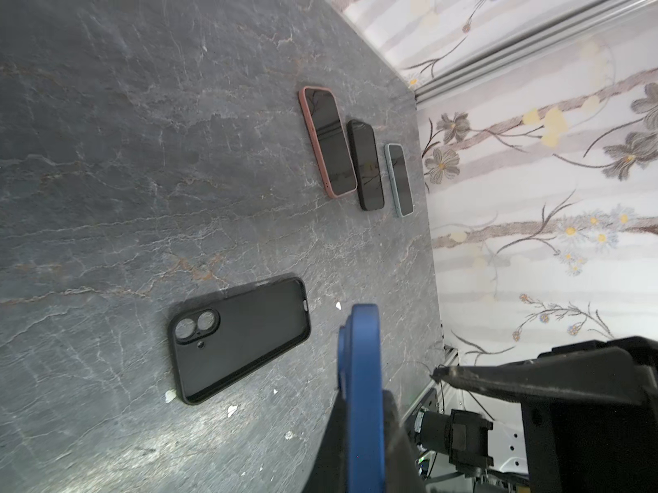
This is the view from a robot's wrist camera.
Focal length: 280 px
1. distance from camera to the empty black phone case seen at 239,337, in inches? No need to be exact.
~11 inches
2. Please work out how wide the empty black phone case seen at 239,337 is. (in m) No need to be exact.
~0.08 meters
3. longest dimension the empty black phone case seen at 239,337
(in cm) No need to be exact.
~15 centimeters
